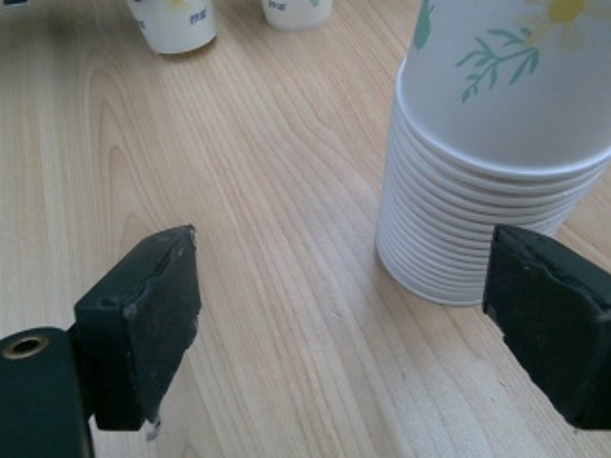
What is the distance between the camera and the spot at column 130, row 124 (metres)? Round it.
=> Looks like 0.27 metres.
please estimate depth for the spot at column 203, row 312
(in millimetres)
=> It's 200 millimetres away.
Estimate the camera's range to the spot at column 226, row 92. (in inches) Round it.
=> The depth is 11 inches.
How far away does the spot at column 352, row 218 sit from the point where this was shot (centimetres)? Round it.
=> 22 centimetres or so.
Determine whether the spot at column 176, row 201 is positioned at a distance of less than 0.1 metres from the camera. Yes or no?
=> No.
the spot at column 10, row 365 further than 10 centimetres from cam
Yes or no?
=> No.
